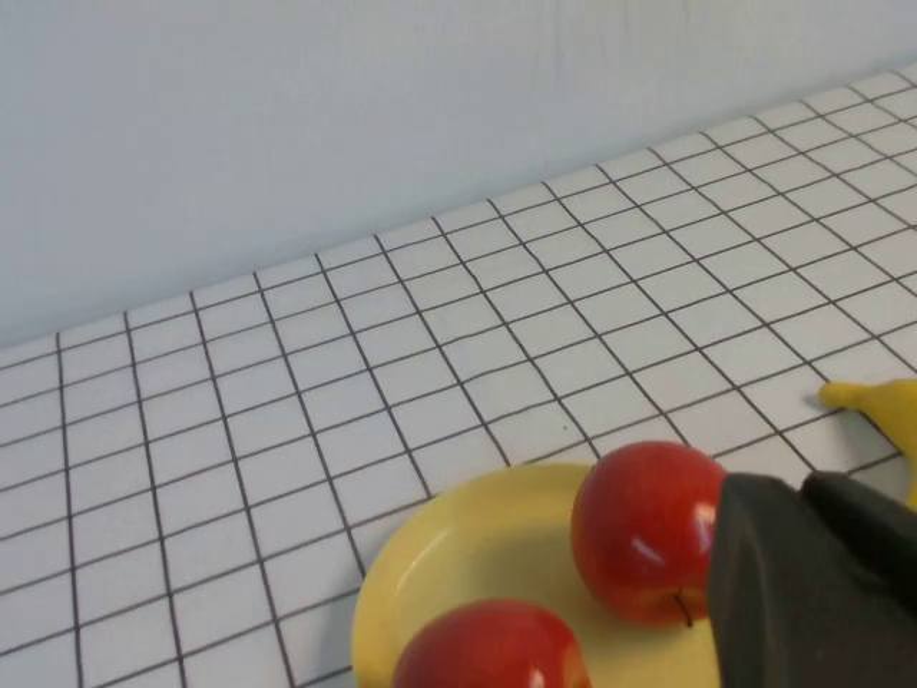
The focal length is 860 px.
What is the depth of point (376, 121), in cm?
63.0
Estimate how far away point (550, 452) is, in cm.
48.8
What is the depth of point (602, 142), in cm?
71.5
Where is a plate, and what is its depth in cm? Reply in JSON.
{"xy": [473, 538], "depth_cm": 44.9}
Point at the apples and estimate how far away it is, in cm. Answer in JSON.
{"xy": [487, 650], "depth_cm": 32.4}
